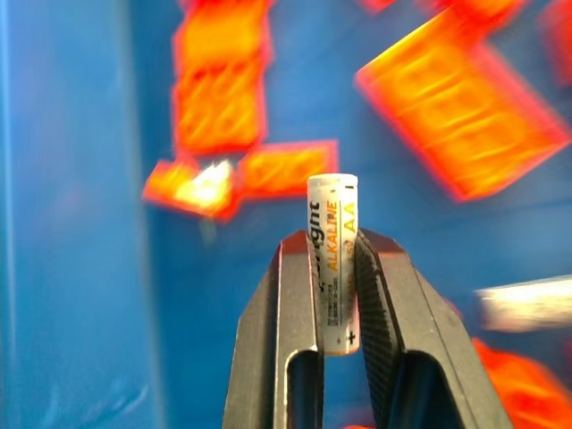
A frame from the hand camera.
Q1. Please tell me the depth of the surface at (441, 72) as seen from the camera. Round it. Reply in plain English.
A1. The photo places the surface at (441, 72) at a depth of 0.14 metres.

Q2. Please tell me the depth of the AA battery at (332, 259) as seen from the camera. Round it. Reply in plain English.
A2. The photo places the AA battery at (332, 259) at a depth of 0.09 metres.

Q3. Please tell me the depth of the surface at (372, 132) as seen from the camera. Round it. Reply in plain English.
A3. The photo places the surface at (372, 132) at a depth of 0.15 metres.

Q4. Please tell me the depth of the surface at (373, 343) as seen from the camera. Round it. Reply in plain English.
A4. The photo places the surface at (373, 343) at a depth of 0.07 metres.

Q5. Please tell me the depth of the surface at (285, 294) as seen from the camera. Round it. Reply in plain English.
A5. The photo places the surface at (285, 294) at a depth of 0.07 metres.

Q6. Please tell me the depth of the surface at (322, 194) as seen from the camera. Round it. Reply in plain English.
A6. The photo places the surface at (322, 194) at a depth of 0.09 metres.

